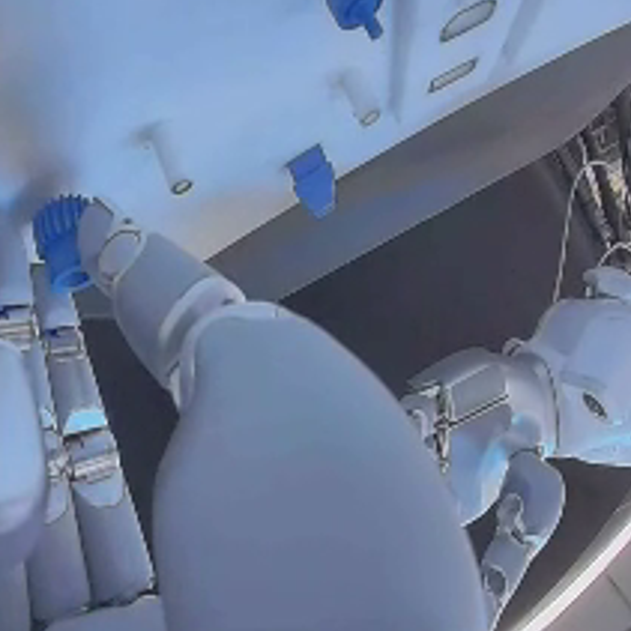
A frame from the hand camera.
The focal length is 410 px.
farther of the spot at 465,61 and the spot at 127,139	the spot at 465,61
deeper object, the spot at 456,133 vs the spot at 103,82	the spot at 456,133
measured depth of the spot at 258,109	14 centimetres
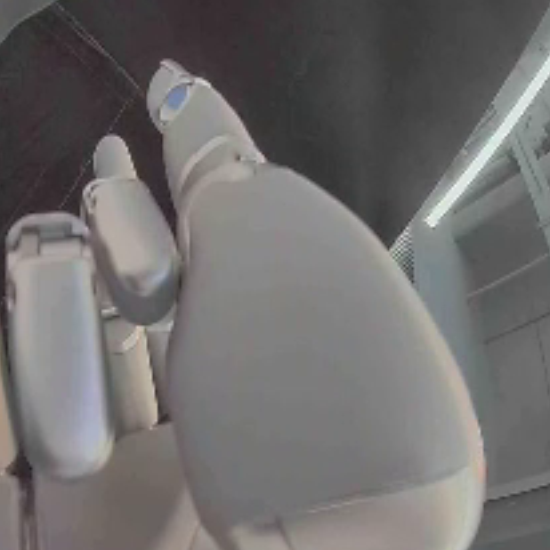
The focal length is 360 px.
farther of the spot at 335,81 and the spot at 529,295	the spot at 529,295
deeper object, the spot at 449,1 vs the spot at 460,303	the spot at 460,303
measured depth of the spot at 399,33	97 centimetres
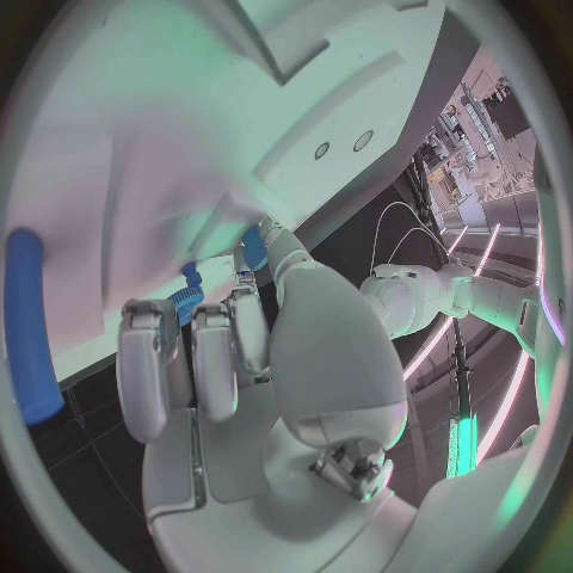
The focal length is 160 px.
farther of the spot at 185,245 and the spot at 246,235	the spot at 246,235
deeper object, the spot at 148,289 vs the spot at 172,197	the spot at 148,289
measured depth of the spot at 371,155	15 centimetres
